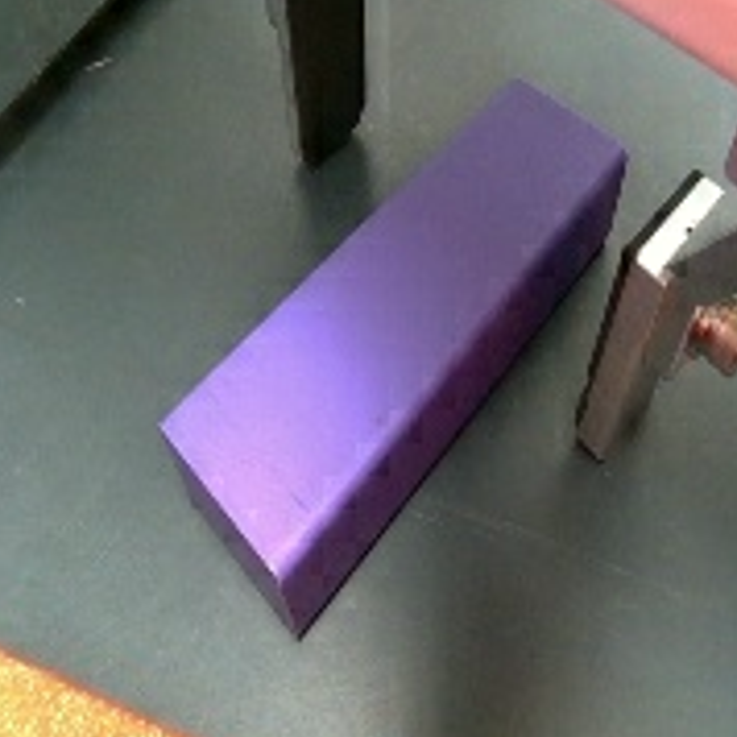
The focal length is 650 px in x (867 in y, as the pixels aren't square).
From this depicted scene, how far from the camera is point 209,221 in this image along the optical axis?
165 mm

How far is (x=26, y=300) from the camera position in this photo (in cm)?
15.6

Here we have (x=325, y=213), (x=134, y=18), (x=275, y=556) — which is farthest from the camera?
(x=134, y=18)

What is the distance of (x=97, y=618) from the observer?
11.8 cm

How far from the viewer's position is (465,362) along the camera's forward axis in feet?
0.386

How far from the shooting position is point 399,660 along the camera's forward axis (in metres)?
0.111

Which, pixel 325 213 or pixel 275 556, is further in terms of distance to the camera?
pixel 325 213

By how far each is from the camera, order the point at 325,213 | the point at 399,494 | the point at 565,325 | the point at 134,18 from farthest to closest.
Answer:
the point at 134,18 → the point at 325,213 → the point at 565,325 → the point at 399,494

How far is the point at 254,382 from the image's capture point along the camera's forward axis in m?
0.115

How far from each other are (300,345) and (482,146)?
0.054 metres

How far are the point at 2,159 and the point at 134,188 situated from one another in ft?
0.131

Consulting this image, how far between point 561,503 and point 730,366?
0.048 meters

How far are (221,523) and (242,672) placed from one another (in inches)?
0.77

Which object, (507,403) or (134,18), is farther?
(134,18)

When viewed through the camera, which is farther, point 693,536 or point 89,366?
point 89,366

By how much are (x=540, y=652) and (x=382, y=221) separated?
0.224 ft

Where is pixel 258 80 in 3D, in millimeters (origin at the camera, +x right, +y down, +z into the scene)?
(-32, -63, 191)

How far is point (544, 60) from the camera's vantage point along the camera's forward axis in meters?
0.189

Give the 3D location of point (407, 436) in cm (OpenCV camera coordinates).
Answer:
(0.7, 0.9, 11.2)

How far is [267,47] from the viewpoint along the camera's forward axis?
0.199 meters

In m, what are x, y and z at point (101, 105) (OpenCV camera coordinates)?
(-0.076, -0.056, 0.190)

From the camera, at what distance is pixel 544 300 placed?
13.6 centimetres

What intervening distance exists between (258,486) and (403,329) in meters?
0.034
